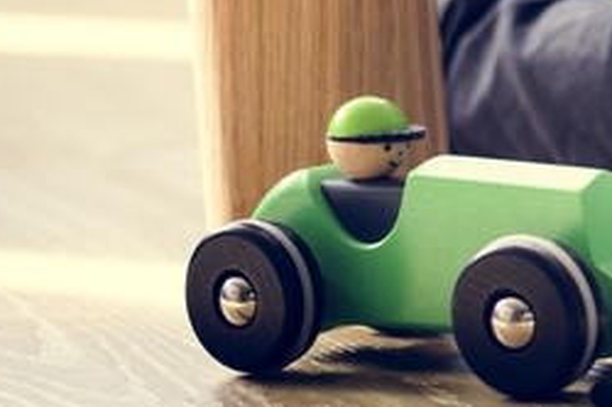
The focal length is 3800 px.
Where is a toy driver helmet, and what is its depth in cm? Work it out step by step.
Position in the image: (370, 138)
Opposite edges: (329, 148), (424, 128)
Size in pixels = √((424 - 329)² + (148 - 128)²) = 97 px
Real size ≈ 3.1 cm
Depth = focal length × real size / size in pixels = 3800 × 3.1 / 97 = 121.4 cm
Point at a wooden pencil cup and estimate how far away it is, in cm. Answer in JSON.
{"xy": [307, 55], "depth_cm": 132.3}
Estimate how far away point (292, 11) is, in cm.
132.1
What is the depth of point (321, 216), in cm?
120.8
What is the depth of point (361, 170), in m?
1.212
